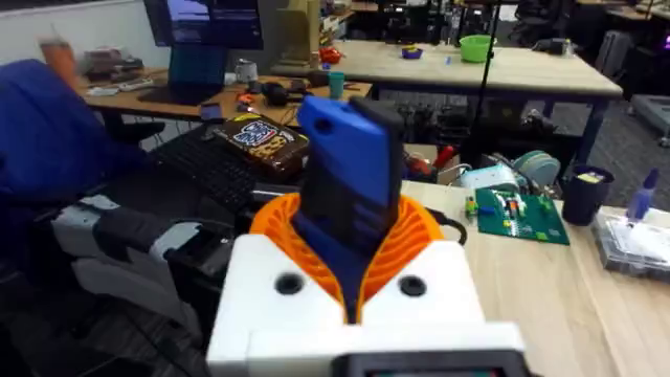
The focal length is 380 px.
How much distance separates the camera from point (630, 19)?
Somewhere near 164.8 inches.
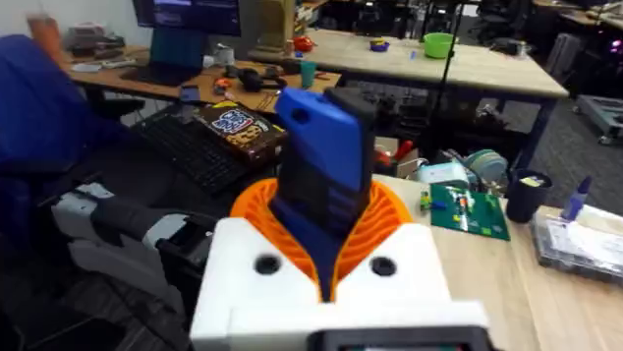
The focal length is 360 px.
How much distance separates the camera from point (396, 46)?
Somewhere near 98.6 inches.
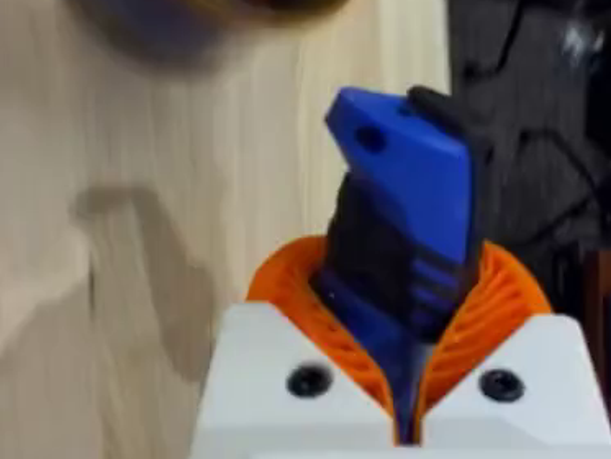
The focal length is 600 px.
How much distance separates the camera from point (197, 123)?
Somewhere near 14.4 inches.
